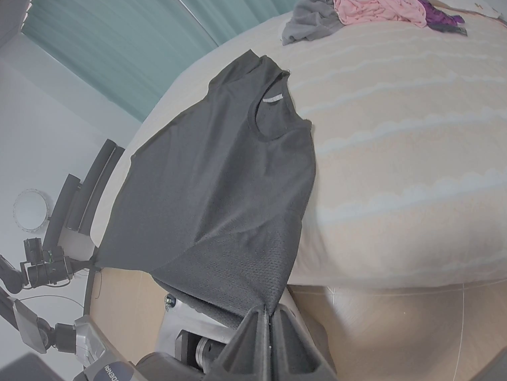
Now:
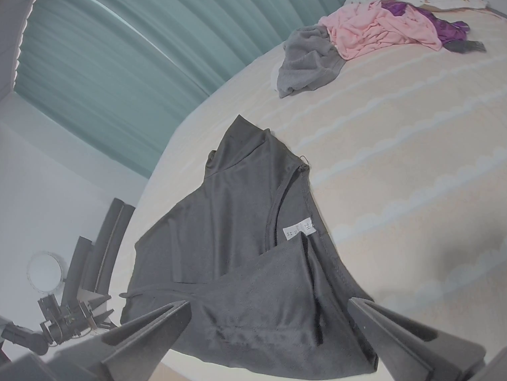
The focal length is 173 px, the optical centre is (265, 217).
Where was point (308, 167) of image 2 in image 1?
[289, 74]
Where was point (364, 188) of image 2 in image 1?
[326, 86]
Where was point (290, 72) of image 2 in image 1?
[294, 25]
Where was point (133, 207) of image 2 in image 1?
[123, 149]
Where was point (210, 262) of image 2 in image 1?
[202, 142]
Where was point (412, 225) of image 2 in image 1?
[353, 101]
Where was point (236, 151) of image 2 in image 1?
[238, 75]
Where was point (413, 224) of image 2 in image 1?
[354, 101]
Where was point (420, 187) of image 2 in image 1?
[364, 85]
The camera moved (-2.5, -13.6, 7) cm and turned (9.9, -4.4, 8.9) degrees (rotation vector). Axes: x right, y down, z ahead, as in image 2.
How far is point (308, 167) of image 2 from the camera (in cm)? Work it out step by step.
Match in image 1: (289, 74)
Lens distortion: too large to triangulate
Depth by eye: about 21.4 cm
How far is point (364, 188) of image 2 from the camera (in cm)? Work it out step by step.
Match in image 1: (326, 86)
Lens distortion: too large to triangulate
Depth by eye: about 16.3 cm
